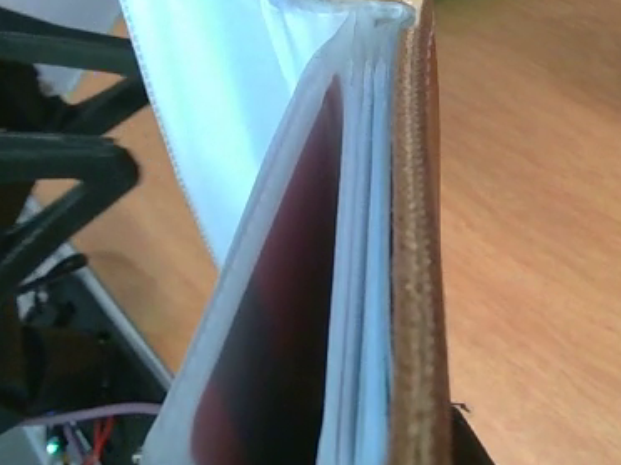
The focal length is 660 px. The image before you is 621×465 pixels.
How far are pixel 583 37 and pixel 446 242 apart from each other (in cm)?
14.4

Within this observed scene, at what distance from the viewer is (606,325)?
32.3 cm

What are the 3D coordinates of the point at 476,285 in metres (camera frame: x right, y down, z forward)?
(0.095, 0.030, 0.368)

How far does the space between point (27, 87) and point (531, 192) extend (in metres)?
0.256

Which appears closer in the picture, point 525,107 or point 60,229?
point 60,229

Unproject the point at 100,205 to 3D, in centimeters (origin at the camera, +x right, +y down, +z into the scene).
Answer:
(-6.0, -0.8, 19.7)

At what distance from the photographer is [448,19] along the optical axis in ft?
1.366

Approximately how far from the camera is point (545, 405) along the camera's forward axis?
0.333m

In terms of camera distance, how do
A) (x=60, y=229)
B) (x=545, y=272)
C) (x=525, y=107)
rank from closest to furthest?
(x=60, y=229)
(x=545, y=272)
(x=525, y=107)

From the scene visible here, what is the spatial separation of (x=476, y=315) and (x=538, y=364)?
4.3cm

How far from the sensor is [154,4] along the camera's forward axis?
0.123 m

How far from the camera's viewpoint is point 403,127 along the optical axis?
0.256 ft

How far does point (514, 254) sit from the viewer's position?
359 millimetres

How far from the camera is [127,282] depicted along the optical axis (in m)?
0.537

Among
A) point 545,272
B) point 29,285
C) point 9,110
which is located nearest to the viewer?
point 9,110

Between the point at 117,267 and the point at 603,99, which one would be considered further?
the point at 117,267

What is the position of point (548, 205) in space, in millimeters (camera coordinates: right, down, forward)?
(132, -15, 353)

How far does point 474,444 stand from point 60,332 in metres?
0.453

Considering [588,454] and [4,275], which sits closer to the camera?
[4,275]

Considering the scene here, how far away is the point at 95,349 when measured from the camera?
1.641ft

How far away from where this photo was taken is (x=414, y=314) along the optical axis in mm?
66

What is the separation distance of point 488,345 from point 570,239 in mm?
74

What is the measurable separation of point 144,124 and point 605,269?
1.291 ft
